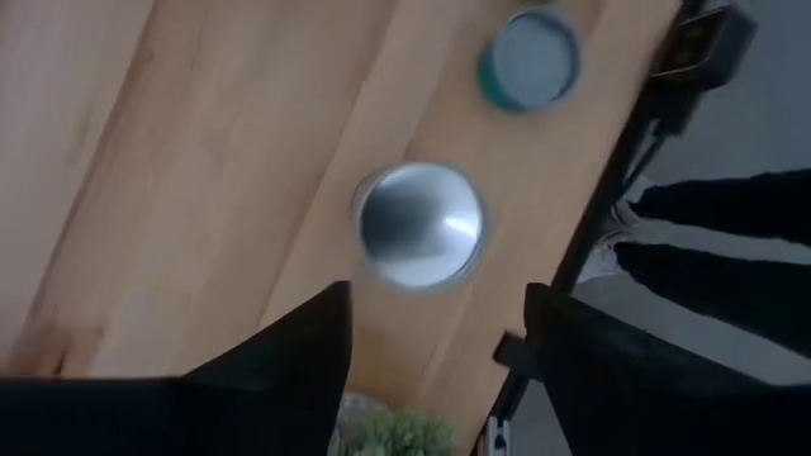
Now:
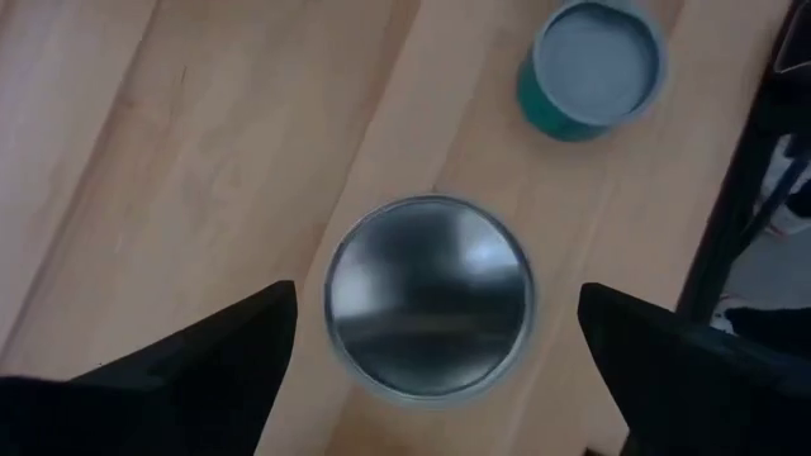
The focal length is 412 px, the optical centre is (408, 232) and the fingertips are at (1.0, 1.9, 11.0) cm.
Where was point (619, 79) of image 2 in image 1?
[550, 72]
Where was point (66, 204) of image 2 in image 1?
[97, 144]
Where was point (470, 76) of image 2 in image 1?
[442, 57]
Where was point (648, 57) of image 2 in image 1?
[571, 57]
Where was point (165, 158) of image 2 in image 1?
[185, 108]
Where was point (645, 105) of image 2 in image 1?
[566, 95]
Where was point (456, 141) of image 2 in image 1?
[429, 108]
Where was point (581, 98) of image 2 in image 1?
[523, 85]
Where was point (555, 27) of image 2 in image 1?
[510, 28]
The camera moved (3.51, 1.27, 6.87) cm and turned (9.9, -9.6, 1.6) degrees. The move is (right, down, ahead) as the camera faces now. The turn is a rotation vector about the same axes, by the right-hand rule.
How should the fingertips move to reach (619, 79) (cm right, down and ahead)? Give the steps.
Match in image 1: (550, 72)
Lens distortion: small
Corrected for the turn = (550, 72) rotated by (-9.9, 9.6, -1.6) degrees = (619, 136)
Shift in y = 136 - 79 = 57 px
Pixels from centre = 136 - 232 = -96 px
Depth = (focal length · move down - pixels from centre · move ahead) / shift = (412 · 1.27 - (-96) · 6.87) / 57 = (523.24 - (-659.52)) / 57 = 1182.76 / 57 = 20.8 cm
Right of the camera ≈ 10.8 cm
Down from the camera ≈ -7.8 cm
Offset = (right, down, depth) - fingertips = (10.8, -7.8, 20.8) - (1.0, 1.9, 11.0) = (9.8, -9.7, 9.8) cm
Would the fingertips close on that exact spot? no
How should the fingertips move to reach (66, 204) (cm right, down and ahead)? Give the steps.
Match in image 1: (97, 144)
Lens distortion: small
Corrected for the turn = (97, 144) rotated by (-9.9, 9.6, -1.6) degrees = (197, 228)
Shift in x = 197 - 66 = 131 px
Pixels from centre = 197 - 408 = -211 px
Depth = (focal length · move right - pixels from centre · move ahead) / shift = (412 · 3.51 - (-211) · 6.87) / 131 = (1446.12 - (-1449.57)) / 131 = 2895.69 / 131 = 22.1 cm
Right of the camera ≈ -18.6 cm
Down from the camera ≈ -1.5 cm
Offset = (right, down, depth) - fingertips = (-18.6, -1.5, 22.1) - (1.0, 1.9, 11.0) = (-19.6, -3.4, 11.1) cm
Would the fingertips close on that exact spot? no
